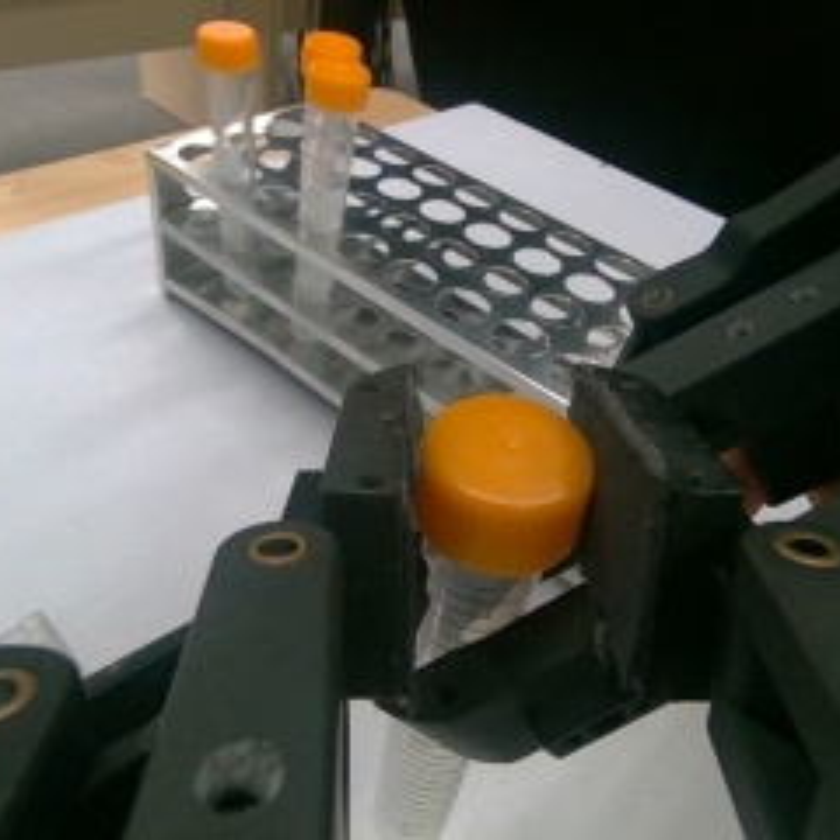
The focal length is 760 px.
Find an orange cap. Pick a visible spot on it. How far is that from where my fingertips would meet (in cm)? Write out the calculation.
Where the fingertips would meet: at (483, 433), depth ≈ 11.2 cm
Orange cap: at (505, 456), depth ≈ 9.5 cm
Forward = object depth - fingertip depth = 9.5 - 11.2 = -1.7 cm
Right of the fingertips ≈ 0.1 cm
Down from the fingertips ≈ 0.3 cm
Distance = √(forward² + right² + down²) = √((-1.7)² + 0.1² + 0.3²) = 1.7 cm
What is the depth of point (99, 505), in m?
0.27
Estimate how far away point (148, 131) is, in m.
2.07
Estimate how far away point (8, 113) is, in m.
2.06
